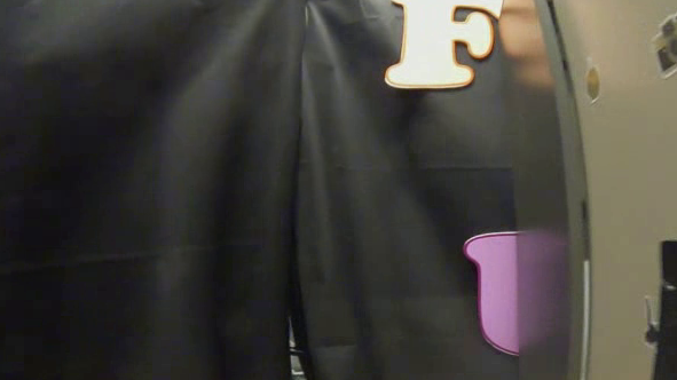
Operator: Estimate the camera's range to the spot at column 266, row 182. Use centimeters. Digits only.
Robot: 55.9
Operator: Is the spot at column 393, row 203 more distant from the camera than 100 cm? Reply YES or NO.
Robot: NO
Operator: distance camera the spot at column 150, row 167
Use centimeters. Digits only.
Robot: 36.9
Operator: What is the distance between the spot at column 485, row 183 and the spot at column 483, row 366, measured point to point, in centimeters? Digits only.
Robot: 41.4
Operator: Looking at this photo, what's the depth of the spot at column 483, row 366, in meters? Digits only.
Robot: 0.596
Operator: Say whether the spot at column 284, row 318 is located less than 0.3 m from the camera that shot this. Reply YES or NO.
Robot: NO
